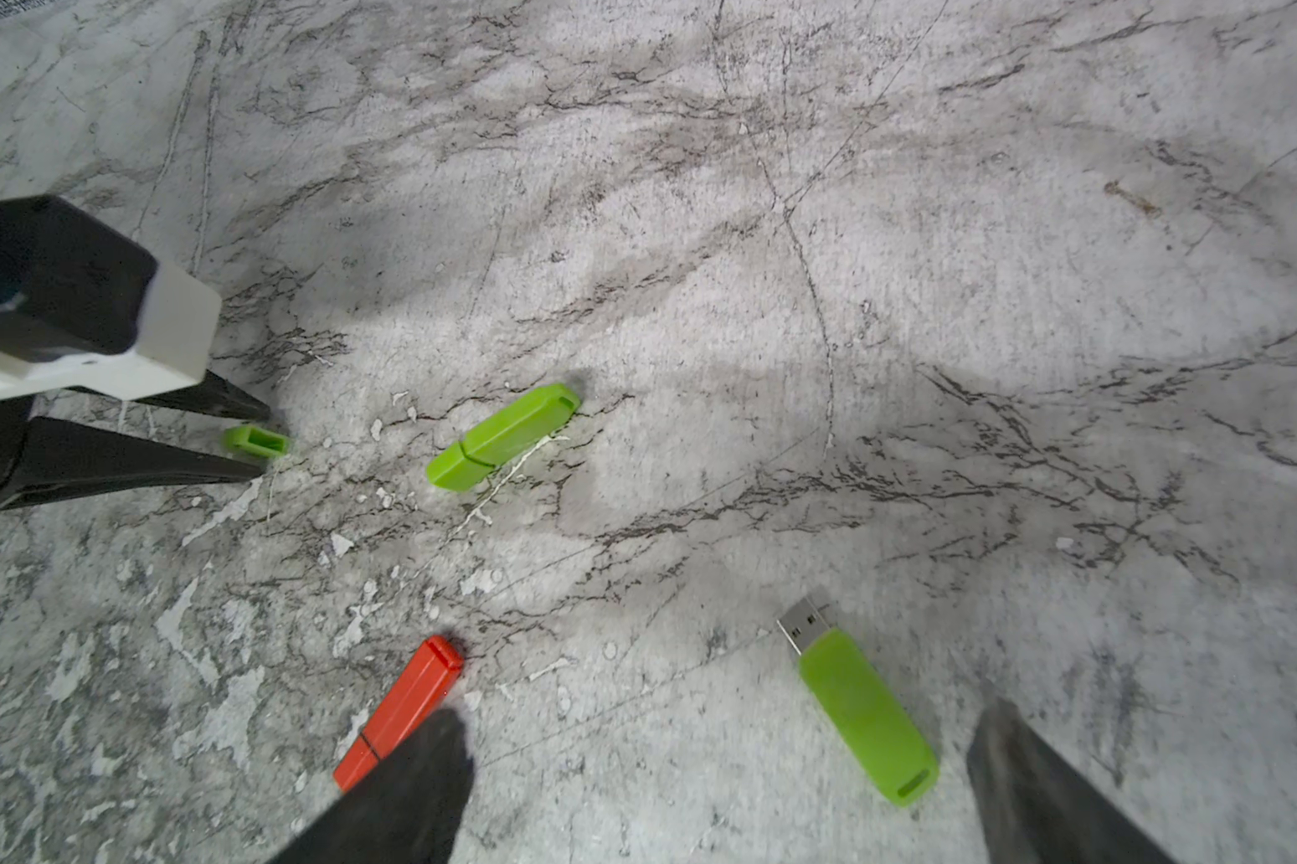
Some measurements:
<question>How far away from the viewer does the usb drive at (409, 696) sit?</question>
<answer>It's about 20.4 centimeters away.</answer>
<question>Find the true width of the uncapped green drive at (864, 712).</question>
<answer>Something like 1.9 centimeters.</answer>
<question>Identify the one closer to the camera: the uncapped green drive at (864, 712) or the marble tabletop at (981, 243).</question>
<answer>The uncapped green drive is closer to the camera.</answer>
